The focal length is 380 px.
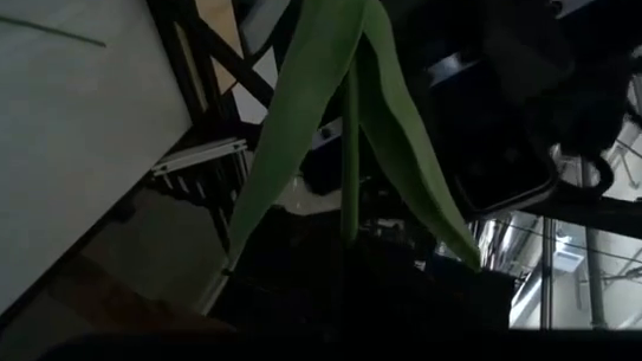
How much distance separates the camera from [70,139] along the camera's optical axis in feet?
1.46

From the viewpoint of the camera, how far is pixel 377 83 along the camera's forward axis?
0.10m

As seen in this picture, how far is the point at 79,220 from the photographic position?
1.568ft

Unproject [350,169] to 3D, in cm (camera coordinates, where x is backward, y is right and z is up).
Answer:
(-10.9, 0.8, 0.3)

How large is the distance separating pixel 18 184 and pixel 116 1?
0.24m

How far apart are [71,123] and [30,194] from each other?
91mm

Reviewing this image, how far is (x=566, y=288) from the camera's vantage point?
3187mm

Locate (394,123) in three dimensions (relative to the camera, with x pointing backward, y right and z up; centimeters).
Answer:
(-10.5, 2.0, 1.5)

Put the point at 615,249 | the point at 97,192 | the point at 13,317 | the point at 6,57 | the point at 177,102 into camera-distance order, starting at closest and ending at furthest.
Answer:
1. the point at 6,57
2. the point at 13,317
3. the point at 97,192
4. the point at 177,102
5. the point at 615,249

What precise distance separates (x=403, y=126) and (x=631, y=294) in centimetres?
364.3

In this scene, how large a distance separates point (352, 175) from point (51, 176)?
17.96 inches

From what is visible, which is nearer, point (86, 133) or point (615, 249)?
point (86, 133)

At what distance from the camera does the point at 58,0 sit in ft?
1.30

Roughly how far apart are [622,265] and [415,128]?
3.70 m

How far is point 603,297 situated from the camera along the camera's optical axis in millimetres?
2992

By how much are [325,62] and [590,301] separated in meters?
3.77

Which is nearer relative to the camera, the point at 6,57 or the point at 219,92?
the point at 6,57

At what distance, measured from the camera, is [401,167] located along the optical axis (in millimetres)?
110

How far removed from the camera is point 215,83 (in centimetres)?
65.3

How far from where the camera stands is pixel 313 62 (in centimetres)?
9.9

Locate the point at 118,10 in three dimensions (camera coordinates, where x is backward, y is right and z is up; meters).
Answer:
(-0.467, -0.251, 0.211)

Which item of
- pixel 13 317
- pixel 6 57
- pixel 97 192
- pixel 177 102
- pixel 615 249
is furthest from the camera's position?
pixel 615 249
